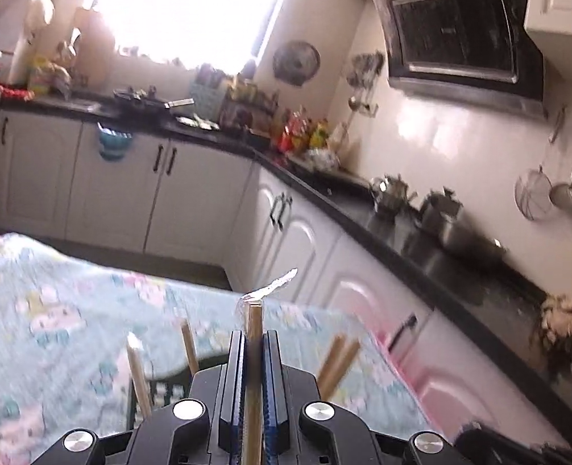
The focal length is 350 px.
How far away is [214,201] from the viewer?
1667mm

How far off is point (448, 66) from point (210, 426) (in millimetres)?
1551

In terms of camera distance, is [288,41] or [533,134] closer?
[533,134]

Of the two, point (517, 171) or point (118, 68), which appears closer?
point (517, 171)

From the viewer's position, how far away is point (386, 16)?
144.1 cm

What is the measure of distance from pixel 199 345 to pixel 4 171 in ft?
4.70

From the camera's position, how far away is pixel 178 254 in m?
1.72

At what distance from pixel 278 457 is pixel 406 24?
172.9 cm

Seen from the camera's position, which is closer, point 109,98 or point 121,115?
point 121,115

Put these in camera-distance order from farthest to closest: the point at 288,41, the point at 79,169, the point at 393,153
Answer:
the point at 288,41 > the point at 393,153 > the point at 79,169

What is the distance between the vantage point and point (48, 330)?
0.38m

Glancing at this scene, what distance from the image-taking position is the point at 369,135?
6.046ft

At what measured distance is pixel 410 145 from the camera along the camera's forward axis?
155.0cm

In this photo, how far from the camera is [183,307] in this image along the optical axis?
56.8 cm

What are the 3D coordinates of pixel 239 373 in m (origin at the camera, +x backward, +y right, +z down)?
(-0.094, -0.013, 0.040)

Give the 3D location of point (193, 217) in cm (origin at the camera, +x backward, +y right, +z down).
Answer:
(-166.5, -44.6, -7.5)

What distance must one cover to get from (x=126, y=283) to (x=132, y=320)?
0.10 meters

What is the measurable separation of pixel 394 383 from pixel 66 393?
532mm

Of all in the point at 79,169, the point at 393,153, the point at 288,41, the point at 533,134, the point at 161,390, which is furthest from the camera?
the point at 288,41

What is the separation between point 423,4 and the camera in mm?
1166

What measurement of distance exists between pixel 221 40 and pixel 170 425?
229.3 centimetres

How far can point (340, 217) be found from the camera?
3.142ft

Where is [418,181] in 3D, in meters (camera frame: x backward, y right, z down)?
(-1.460, 0.583, -0.227)
